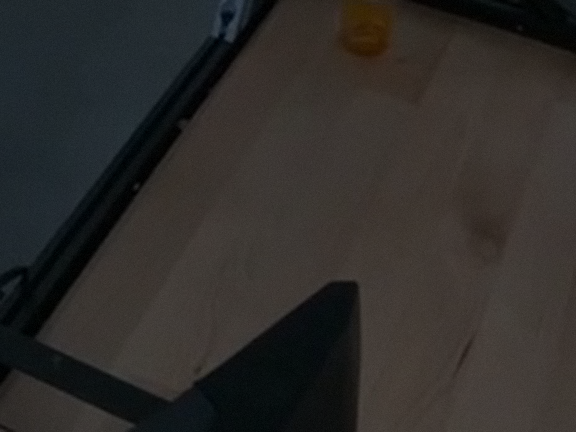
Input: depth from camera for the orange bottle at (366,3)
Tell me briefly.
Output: 58.5 cm, roughly.
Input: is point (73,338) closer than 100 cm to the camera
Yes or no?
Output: Yes
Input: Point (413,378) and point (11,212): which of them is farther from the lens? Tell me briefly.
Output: Point (11,212), by depth.
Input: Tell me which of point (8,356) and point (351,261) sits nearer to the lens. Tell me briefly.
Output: Closer: point (8,356)
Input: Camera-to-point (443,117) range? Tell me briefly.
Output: Roughly 58.8 cm from the viewpoint.
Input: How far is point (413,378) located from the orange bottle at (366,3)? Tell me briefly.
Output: Somewhere around 27.5 cm.
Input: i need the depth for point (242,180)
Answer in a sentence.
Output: It's about 56.0 cm away.
